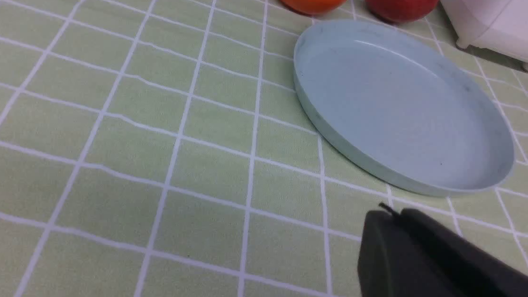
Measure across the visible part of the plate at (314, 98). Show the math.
Real span ≈ 18.4 cm
Edge pixels: (295, 45), (506, 176)
Apparent span = sqrt((506 - 295)^2 + (176 - 45)^2) = 248 px
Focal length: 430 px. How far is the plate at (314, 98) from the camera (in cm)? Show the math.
Depth = focal length * real span / apparent span = 430 * 18.4 / 248 = 31.9 cm
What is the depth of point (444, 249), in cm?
9.4
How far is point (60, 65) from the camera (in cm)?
27.4
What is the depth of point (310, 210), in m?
0.256
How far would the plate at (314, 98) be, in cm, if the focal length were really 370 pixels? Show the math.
Depth = focal length * real span / apparent span = 370 * 18.4 / 248 = 27.5 cm
